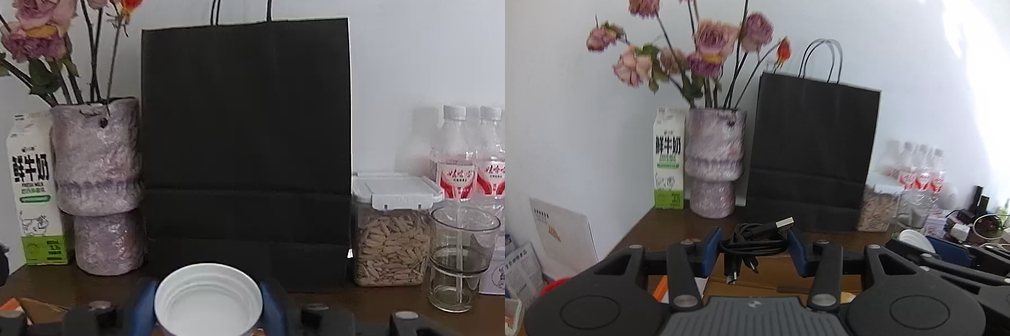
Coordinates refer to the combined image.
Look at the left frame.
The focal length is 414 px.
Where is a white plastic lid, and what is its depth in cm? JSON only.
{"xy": [208, 311], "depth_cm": 12.9}
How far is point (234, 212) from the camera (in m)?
0.50
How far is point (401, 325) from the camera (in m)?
0.08
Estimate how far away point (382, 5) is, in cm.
49.1
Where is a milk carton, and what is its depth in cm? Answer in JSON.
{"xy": [33, 190], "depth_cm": 57.2}
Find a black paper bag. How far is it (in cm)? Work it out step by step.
Location: (246, 145)
Edge pixels: (142, 120), (351, 120)
Apparent span = 351 - 142 = 209 px
Actual span ≈ 24.6 cm
Distance = focal length * actual span / apparent span = 414 * 24.6 / 209 = 48.7 cm
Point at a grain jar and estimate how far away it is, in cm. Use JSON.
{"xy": [391, 228], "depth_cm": 46.0}
